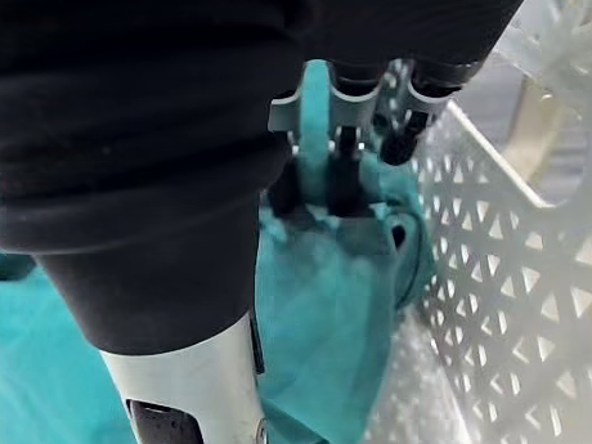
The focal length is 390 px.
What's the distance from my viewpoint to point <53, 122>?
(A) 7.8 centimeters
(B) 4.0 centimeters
(B) 4.0 centimeters
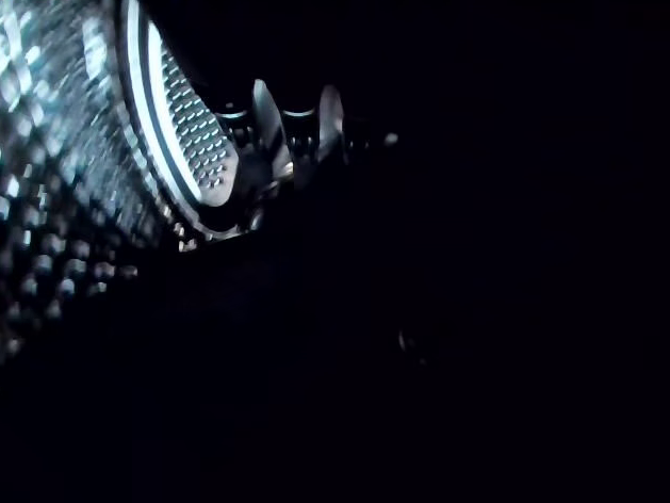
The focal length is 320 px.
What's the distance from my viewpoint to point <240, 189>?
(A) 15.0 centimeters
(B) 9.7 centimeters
(B) 9.7 centimeters
